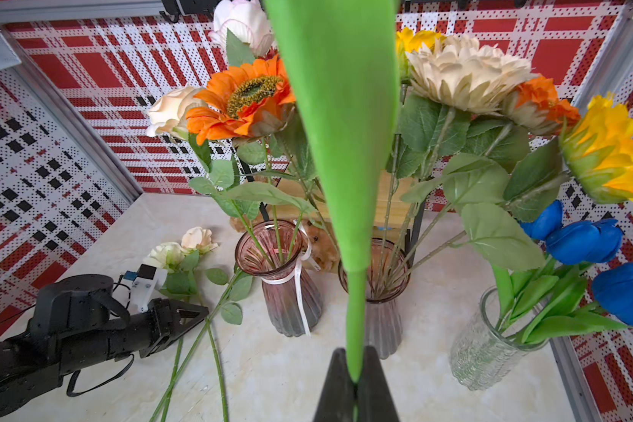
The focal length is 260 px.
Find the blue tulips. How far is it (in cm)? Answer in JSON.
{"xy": [585, 241], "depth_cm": 22.7}
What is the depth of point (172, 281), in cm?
56.5
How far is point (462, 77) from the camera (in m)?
0.179
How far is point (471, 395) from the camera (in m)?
0.425
